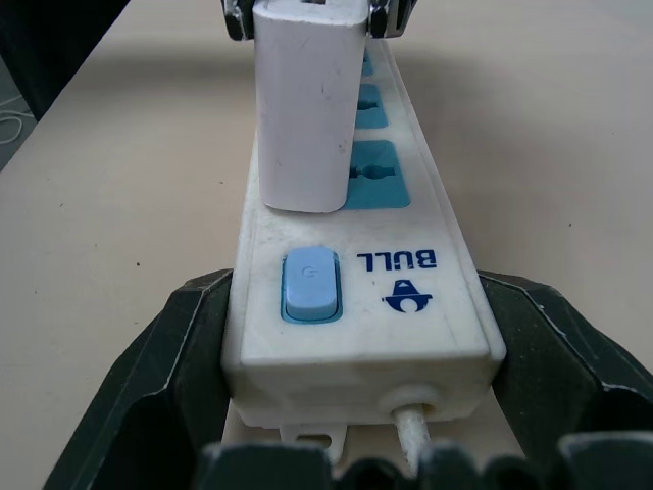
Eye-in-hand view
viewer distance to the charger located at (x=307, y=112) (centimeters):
8.6
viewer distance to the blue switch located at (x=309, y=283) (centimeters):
8.3
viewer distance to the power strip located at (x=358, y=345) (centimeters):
7.6
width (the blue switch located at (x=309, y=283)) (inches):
0.5
